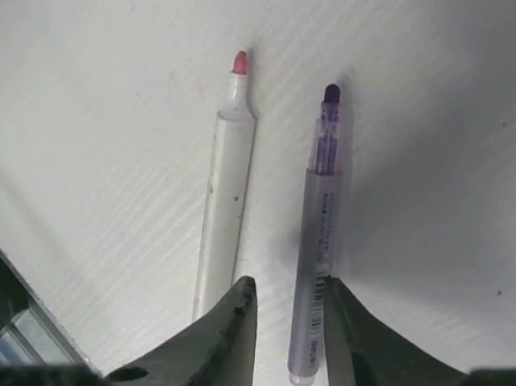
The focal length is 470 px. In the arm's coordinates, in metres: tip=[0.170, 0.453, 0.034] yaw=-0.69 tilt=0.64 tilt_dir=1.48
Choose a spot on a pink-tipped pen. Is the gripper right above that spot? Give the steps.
Pink-tipped pen: at (241, 61)
Where the gripper would land: (296, 280)
Offset right in the image ≈ -0.018 m
Offset up in the image ≈ 0.068 m
Image right, in the arm's axes = (cos(yaw), sin(yaw)) = (cos(-0.69), sin(-0.69)) = (0.771, -0.637)
Image up, in the arm's axes = (-sin(yaw), cos(yaw)) = (0.637, 0.771)
Move = offset right · image right + offset up · image up = -0.018 · (0.771, -0.637) + 0.068 · (0.637, 0.771) = (0.029, 0.064) m
New position = tip + move = (0.170, 0.453) + (0.029, 0.064) = (0.199, 0.517) m
Length of the move = √(0.029² + 0.064²) = 0.070 m
Lined up (within 0.02 m)? 0.070 ≥ 0.02, so no
